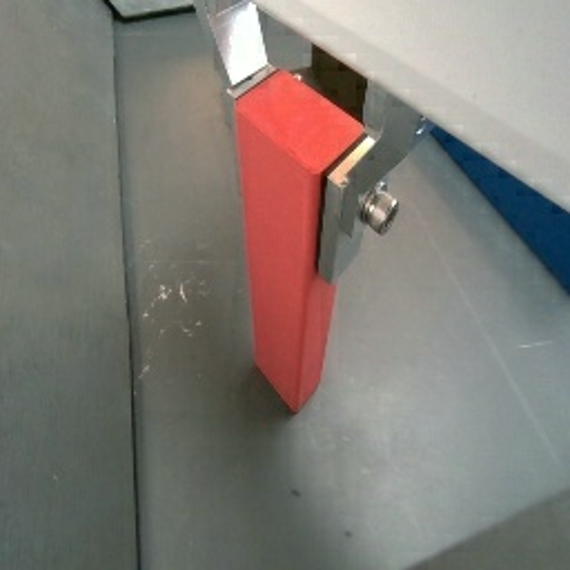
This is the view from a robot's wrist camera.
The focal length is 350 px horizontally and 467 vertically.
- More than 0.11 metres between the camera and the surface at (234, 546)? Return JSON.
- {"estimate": true}
